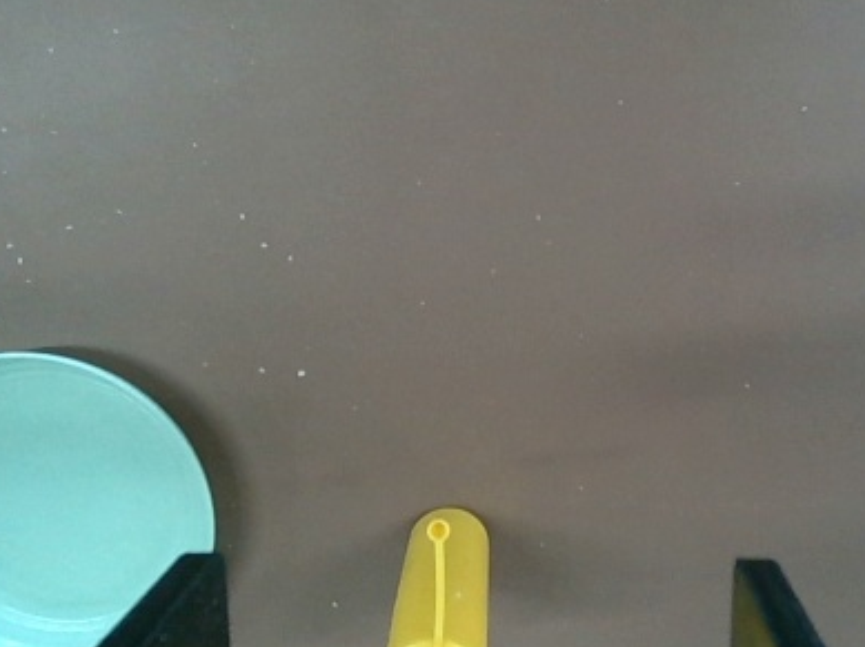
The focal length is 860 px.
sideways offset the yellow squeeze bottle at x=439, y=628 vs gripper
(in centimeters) left: 3.6
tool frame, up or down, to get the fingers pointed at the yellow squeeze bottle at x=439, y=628 down
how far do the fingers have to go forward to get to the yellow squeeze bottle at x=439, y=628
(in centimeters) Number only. 21.6
